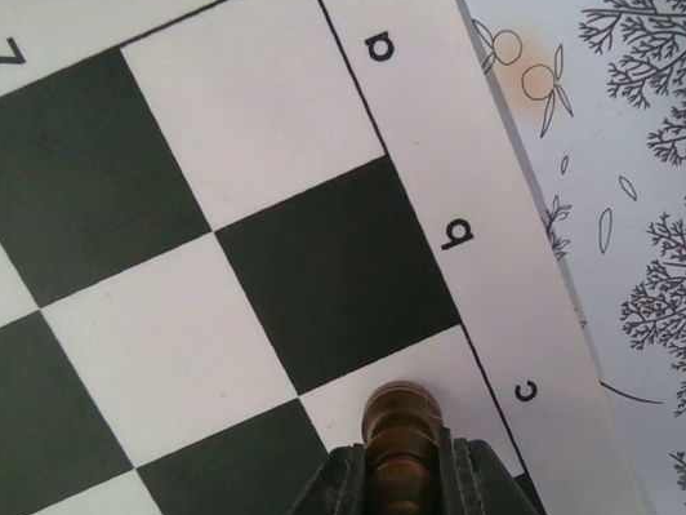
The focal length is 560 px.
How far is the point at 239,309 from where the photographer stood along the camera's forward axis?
0.112 meters

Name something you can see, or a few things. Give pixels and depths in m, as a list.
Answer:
- board [84,198]: 0.110 m

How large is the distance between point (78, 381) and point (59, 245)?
27 mm

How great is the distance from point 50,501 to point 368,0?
11.8 cm

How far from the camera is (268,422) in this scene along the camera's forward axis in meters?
0.115

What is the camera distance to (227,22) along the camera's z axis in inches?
4.12

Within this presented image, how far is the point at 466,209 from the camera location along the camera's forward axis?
0.347 feet

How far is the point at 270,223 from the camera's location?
0.359 ft

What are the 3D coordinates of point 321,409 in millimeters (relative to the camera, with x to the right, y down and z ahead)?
(-4, 32, 115)

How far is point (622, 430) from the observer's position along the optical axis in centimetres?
11.5

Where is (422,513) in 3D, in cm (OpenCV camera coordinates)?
(1.0, 3.1, 6.5)

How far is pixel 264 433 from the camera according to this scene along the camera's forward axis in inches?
4.55

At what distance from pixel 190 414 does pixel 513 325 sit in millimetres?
69

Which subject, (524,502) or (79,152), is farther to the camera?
(79,152)

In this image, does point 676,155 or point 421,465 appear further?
point 676,155

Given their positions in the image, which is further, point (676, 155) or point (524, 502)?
point (676, 155)

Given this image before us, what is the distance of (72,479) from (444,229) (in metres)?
0.092

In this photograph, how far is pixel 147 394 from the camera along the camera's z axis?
0.115 m
